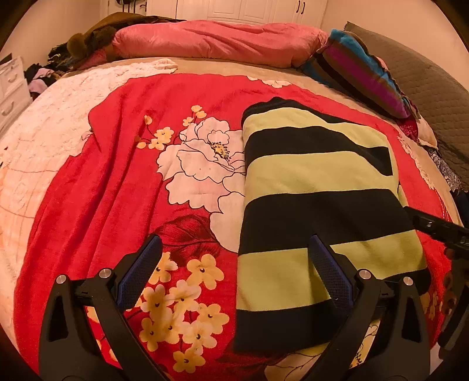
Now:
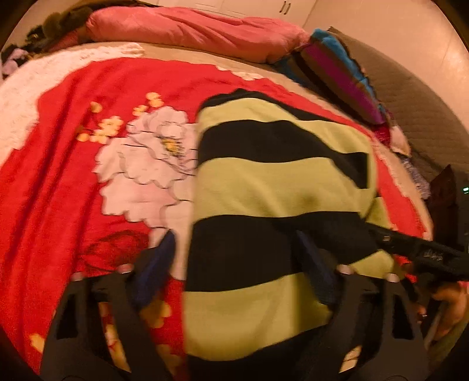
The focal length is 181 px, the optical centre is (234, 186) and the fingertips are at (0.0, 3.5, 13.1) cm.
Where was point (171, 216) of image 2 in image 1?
[225, 204]
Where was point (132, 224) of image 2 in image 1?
[194, 210]
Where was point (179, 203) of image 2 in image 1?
[230, 194]
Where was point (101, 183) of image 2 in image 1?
[165, 181]
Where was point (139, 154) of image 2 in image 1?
[194, 157]
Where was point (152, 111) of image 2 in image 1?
[198, 122]
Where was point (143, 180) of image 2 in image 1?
[200, 177]
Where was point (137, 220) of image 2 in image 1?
[198, 207]
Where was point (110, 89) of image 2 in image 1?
[158, 104]
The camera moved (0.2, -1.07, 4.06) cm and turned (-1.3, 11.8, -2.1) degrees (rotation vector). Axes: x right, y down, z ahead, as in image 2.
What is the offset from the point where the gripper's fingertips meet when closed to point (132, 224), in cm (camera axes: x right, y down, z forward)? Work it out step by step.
Match in image 1: (194, 210)
Lens distortion: too large to triangulate
Depth by eye ≈ 11.3 cm
Right of the camera ≈ -7.3 cm
Down from the camera ≈ 2.7 cm
Offset = (right, down, depth) - fingertips = (-7.3, 2.7, 11.3) - (0.0, 3.5, 13.1) = (-7.3, -0.8, -1.8) cm
Would the fingertips close on that exact spot? no
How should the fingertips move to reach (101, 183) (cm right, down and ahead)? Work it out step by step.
Match in image 1: (165, 181)
Lens distortion: too large to triangulate
Depth by eye ≈ 11.9 cm
Right of the camera ≈ -10.9 cm
Down from the camera ≈ -0.2 cm
Offset = (right, down, depth) - fingertips = (-10.9, -0.2, 11.9) - (0.0, 3.5, 13.1) = (-10.9, -3.7, -1.2) cm
Would the fingertips close on that exact spot? no
